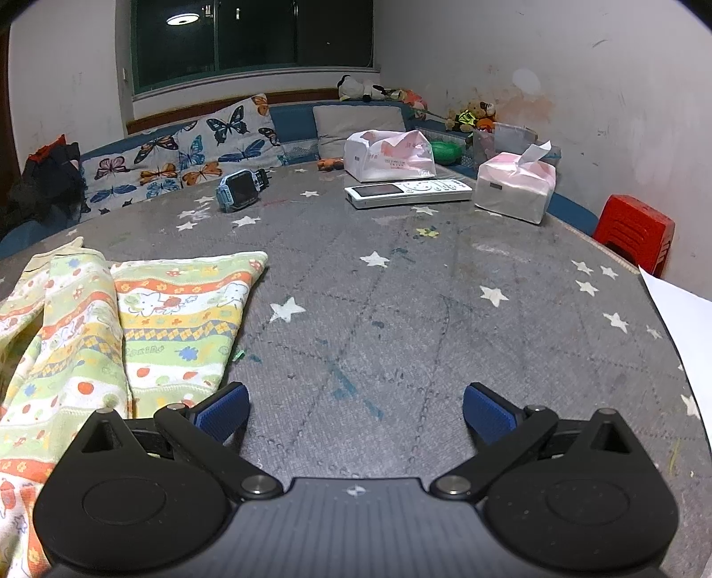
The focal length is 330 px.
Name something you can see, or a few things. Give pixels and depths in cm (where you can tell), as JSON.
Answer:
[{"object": "remote", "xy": [407, 192], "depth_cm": 35.9}, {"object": "trousers", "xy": [147, 320], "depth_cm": 19.2}, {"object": "red stool", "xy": [634, 234], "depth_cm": 87.8}, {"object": "smartwatch", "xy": [240, 189], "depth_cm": 35.4}, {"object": "white sheet", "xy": [681, 338]}]

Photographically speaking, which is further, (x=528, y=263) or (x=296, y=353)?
(x=528, y=263)

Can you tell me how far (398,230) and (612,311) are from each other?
209mm

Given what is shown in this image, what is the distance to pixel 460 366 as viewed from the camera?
0.174 m

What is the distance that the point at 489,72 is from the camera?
1.525 meters

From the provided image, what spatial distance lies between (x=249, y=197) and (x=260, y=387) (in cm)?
27.9

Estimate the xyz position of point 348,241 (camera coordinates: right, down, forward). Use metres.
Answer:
(-0.008, -0.058, 0.289)

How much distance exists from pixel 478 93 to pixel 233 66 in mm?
1871

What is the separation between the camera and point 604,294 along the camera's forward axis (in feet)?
0.756

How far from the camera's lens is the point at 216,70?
195.0 cm

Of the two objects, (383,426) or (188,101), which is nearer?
(383,426)

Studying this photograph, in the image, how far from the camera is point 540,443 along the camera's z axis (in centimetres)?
7.0

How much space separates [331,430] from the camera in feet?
0.471

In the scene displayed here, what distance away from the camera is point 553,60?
1.124 m

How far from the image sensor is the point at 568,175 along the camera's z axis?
1.367 m

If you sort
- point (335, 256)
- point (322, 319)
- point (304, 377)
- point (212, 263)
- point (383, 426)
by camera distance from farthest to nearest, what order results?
1. point (335, 256)
2. point (212, 263)
3. point (322, 319)
4. point (304, 377)
5. point (383, 426)

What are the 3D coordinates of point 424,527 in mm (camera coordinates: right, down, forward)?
(11, 36, 45)

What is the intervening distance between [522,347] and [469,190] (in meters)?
0.261
